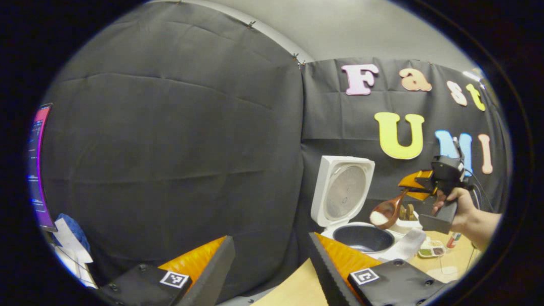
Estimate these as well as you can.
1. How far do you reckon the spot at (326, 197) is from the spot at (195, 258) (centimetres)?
about 42.9 centimetres
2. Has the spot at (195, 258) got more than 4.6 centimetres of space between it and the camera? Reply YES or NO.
YES
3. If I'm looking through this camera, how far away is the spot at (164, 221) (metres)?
about 0.466 metres
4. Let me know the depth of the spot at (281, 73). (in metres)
about 1.070 metres
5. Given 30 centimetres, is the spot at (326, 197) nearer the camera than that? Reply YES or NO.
NO
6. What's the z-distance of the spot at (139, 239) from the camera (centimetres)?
about 36.5 centimetres
